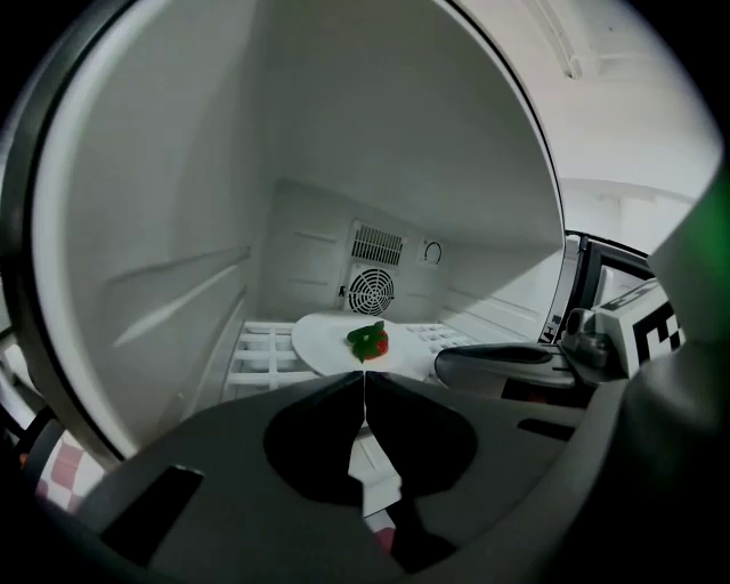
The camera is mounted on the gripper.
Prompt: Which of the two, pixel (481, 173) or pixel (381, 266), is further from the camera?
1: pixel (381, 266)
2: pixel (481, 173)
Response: 1

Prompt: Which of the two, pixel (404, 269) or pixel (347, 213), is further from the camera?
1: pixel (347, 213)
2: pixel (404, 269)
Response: 2

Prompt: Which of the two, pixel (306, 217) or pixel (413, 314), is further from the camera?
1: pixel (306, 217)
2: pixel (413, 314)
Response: 2

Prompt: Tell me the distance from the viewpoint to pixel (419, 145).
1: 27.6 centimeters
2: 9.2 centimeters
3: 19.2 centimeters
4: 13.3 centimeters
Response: 2

